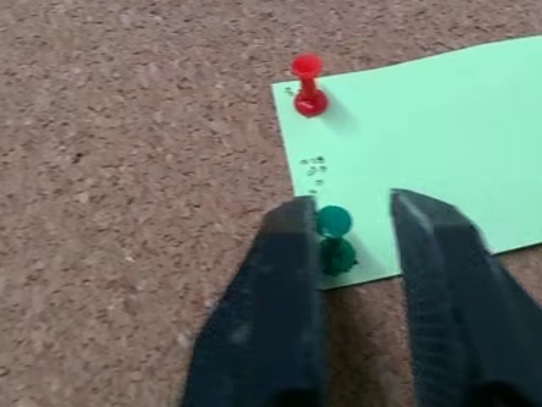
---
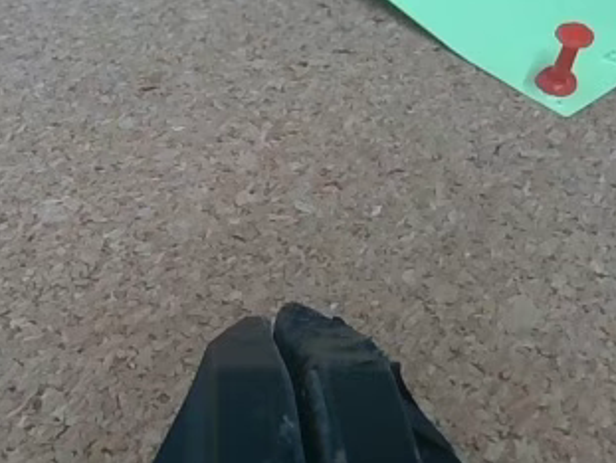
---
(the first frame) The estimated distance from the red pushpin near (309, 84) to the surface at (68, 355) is 7 centimeters.
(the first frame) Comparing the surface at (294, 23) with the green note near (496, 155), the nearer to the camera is the green note near (496, 155).
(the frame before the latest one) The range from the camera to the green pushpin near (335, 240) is 10 centimeters.
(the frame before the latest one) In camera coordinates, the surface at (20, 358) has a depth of 10 centimeters.
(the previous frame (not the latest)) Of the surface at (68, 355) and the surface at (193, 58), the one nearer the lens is the surface at (68, 355).
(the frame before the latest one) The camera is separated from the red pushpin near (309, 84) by 12 centimeters.
